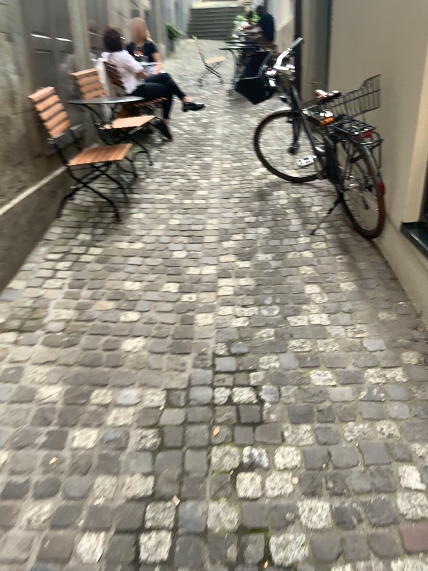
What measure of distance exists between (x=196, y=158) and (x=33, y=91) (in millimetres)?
1984

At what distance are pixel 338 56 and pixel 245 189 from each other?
132 centimetres

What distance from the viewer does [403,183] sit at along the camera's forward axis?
247cm

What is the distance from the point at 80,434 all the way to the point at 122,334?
642 mm

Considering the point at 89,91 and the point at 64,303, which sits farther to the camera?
the point at 89,91

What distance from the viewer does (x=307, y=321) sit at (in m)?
2.38

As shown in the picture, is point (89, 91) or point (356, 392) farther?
point (89, 91)

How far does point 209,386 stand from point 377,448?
0.70 m

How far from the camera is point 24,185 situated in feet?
9.85

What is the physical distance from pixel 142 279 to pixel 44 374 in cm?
91

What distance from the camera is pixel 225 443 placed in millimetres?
1760

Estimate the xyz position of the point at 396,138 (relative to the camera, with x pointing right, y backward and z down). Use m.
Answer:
(0.98, -2.55, -0.75)

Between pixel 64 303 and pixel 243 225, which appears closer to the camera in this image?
pixel 64 303

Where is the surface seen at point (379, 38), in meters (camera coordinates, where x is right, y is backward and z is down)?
(0.98, -2.82, -1.42)

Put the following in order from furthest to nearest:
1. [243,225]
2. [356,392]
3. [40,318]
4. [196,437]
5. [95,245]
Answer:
[243,225] > [95,245] > [40,318] > [356,392] > [196,437]

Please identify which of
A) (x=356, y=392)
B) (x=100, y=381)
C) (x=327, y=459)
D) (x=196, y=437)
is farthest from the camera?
(x=100, y=381)

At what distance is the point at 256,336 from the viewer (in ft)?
7.57

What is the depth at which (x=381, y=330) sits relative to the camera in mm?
2270

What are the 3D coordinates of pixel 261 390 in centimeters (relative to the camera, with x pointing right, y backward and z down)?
(20, -199, 46)

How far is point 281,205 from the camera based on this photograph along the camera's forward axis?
3.76m

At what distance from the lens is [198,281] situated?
280 centimetres

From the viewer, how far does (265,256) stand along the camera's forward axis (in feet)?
9.94

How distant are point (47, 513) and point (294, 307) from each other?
4.87ft
